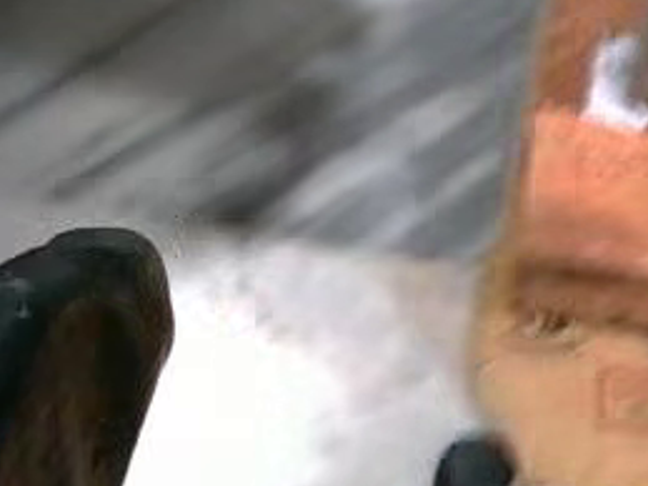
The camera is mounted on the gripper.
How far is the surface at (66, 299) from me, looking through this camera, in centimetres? about 7.9 centimeters
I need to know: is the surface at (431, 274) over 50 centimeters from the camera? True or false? true
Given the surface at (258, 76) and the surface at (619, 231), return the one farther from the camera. the surface at (258, 76)
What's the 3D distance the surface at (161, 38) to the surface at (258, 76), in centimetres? about 9.0 centimeters
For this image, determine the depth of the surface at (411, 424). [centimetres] about 71.7 centimeters
